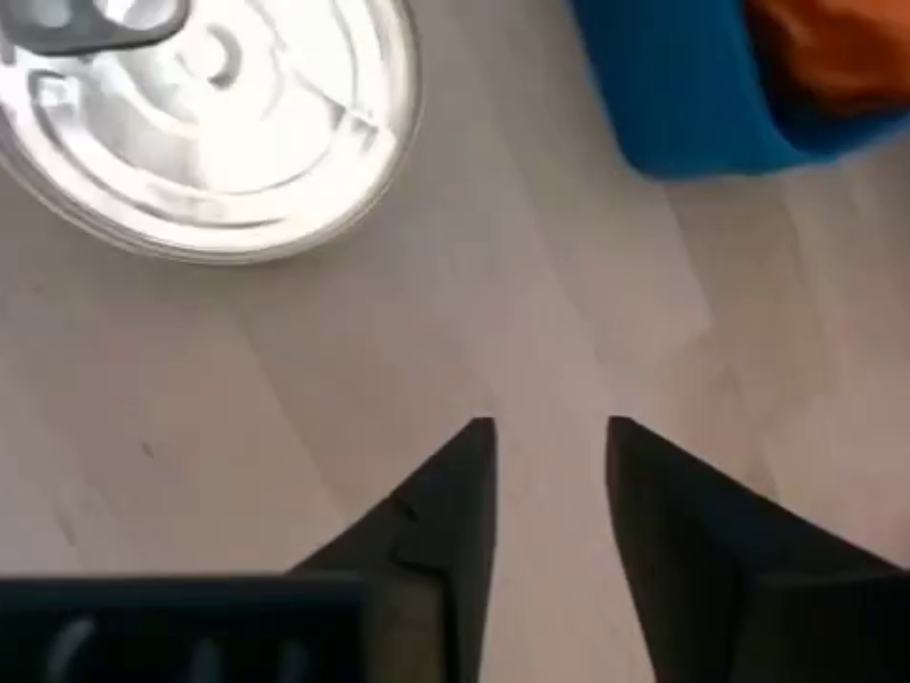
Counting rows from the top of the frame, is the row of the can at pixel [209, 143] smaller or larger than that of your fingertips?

Smaller.

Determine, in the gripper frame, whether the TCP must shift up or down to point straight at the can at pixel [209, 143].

Up.

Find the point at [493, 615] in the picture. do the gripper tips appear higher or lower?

Higher.

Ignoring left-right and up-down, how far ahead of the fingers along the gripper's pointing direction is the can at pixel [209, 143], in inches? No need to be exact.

3 inches.

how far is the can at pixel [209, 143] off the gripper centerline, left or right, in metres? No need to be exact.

0.09 metres left.

